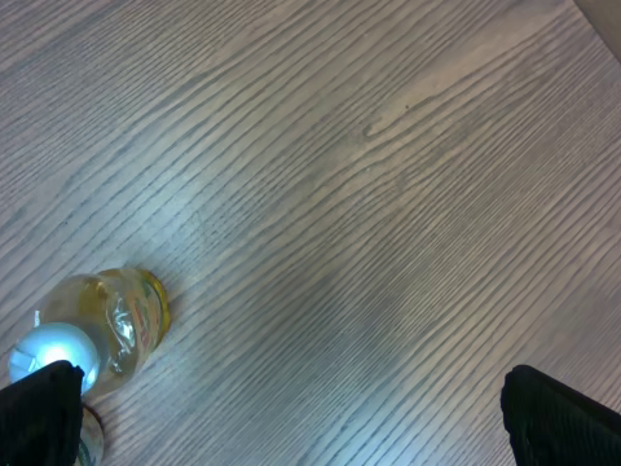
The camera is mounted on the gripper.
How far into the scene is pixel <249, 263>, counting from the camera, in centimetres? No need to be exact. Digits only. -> 33
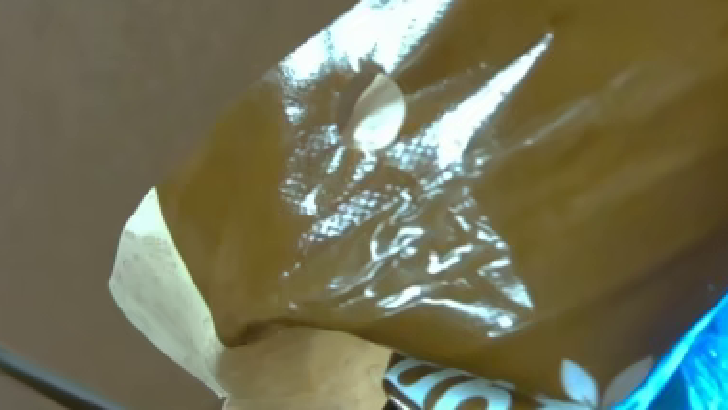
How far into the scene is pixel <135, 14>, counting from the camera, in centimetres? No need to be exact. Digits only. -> 24
